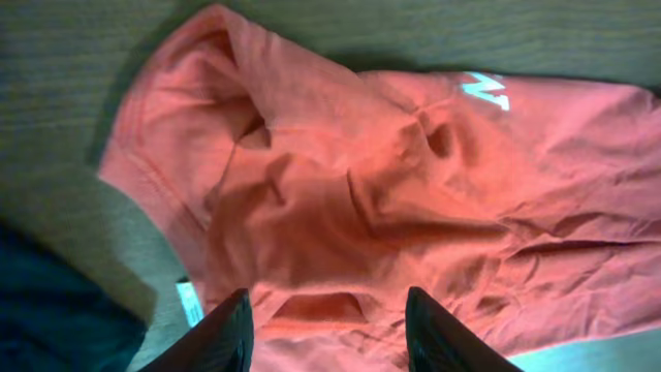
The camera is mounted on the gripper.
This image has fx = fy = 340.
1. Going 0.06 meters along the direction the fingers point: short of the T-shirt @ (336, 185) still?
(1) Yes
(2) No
1
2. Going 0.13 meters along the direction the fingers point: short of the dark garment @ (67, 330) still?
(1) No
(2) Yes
1
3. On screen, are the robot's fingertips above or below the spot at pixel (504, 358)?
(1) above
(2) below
1
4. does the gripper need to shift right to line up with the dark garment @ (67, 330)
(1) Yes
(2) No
2
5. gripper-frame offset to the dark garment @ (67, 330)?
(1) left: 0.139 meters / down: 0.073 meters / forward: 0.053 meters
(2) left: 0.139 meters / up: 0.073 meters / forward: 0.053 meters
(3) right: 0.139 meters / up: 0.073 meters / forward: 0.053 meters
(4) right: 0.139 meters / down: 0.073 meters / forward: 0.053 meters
1
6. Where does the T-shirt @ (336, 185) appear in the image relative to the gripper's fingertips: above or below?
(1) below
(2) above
2
